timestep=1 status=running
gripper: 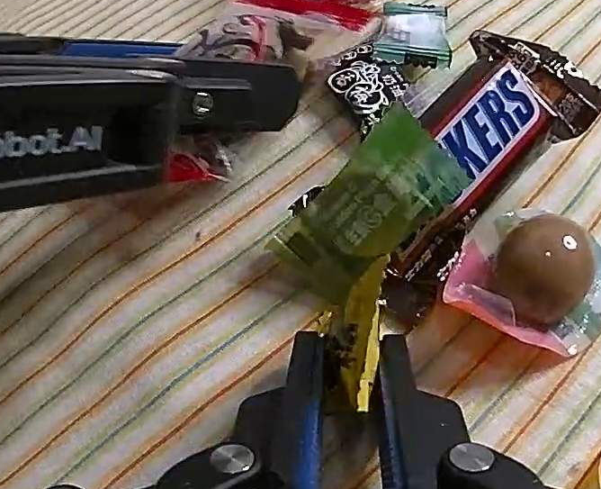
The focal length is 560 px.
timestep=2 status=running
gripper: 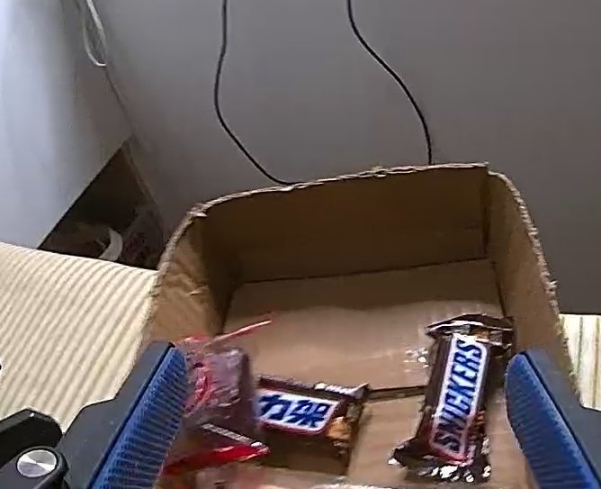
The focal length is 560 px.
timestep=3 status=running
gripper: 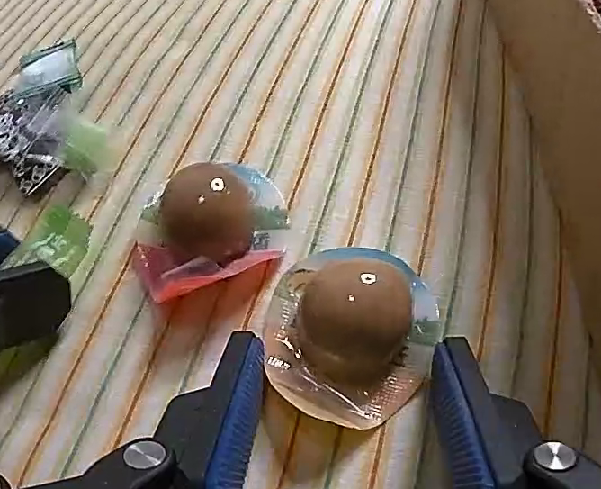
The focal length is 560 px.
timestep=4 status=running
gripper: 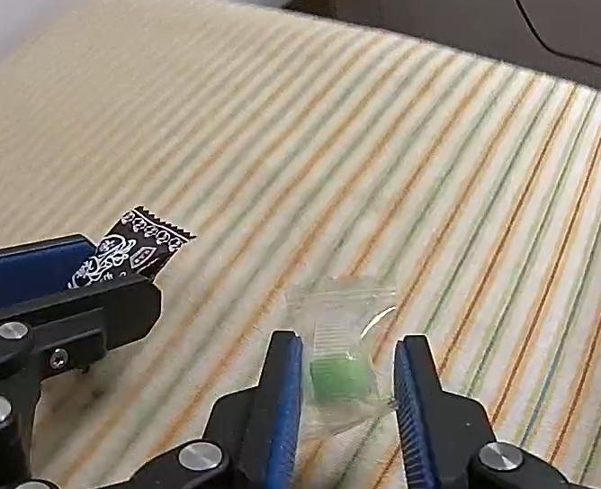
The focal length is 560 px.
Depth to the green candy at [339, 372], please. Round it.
12 cm.
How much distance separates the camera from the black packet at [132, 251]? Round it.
16 cm.
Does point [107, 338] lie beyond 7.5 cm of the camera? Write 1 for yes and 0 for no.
1
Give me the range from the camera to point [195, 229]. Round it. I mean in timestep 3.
14 cm.
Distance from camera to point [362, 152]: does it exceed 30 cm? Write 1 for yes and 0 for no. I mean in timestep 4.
0
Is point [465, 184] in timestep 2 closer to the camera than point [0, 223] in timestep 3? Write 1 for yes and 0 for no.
0
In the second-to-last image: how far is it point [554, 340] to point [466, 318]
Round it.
2 cm.
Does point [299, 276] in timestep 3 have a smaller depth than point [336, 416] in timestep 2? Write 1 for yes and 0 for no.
1
